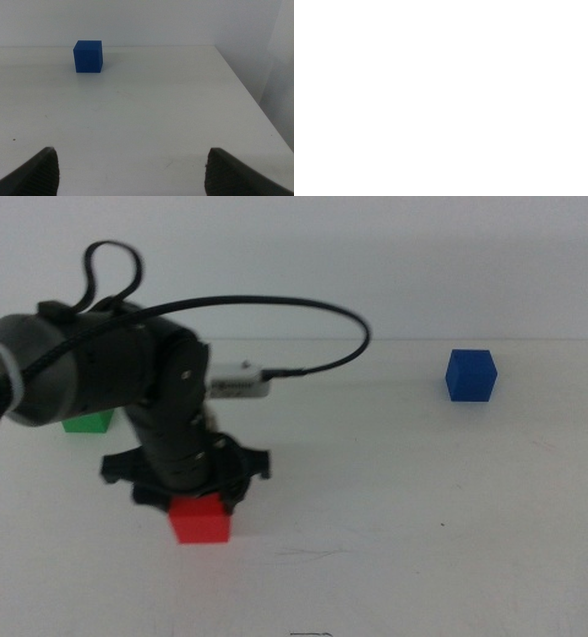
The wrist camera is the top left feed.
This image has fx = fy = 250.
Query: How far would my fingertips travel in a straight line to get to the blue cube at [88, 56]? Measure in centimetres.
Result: 40.2 cm
